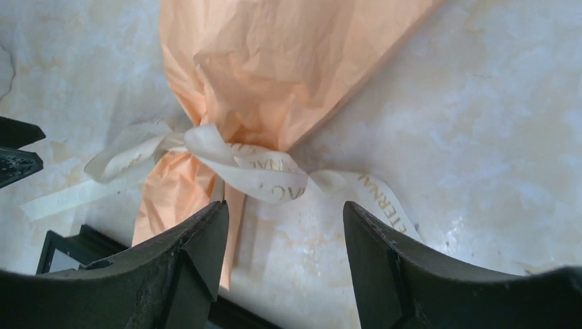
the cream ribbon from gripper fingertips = 64 mm.
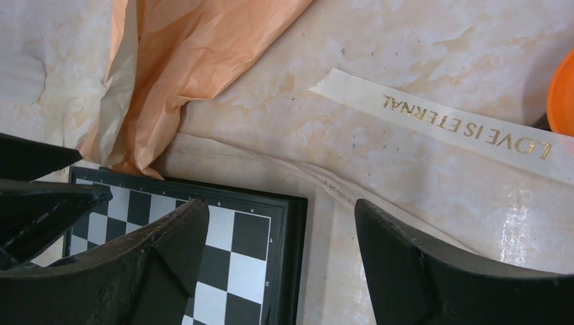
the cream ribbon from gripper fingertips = 155 mm.
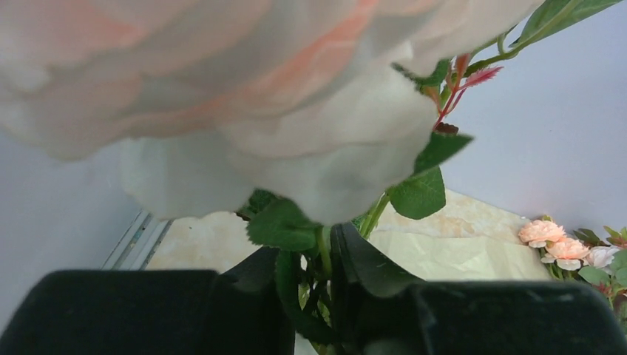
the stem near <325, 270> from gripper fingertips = 49 mm.
